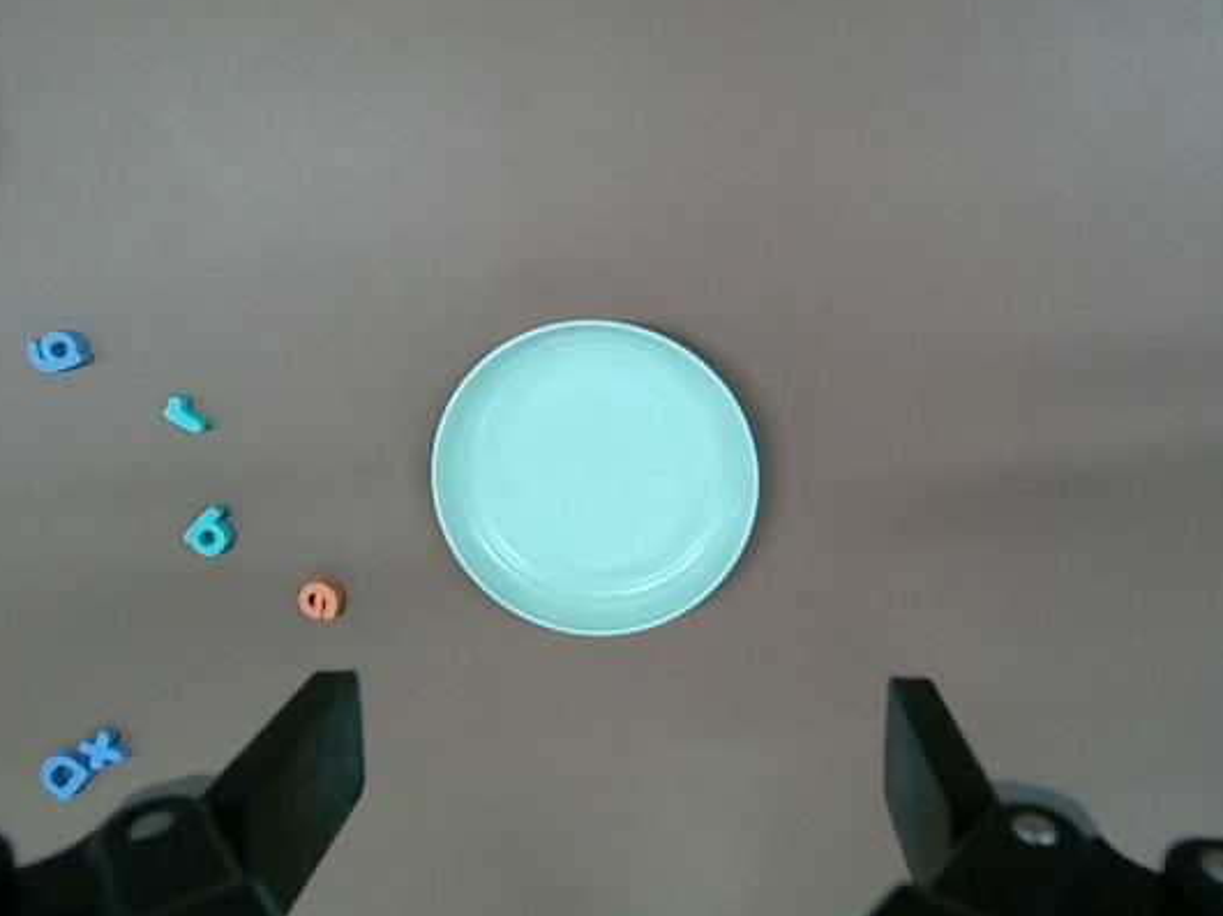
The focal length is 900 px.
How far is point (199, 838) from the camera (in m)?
0.105
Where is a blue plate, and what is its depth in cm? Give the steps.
Pixel: (596, 455)
Edges: (432, 477), (758, 477)
Span in the image = 758 - 432 = 326 px
Actual span: about 19.8 cm
Depth = focal length * actual span / span in the image = 900 * 19.8 / 326 = 54.7 cm
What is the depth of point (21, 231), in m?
0.555
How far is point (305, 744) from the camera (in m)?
0.128
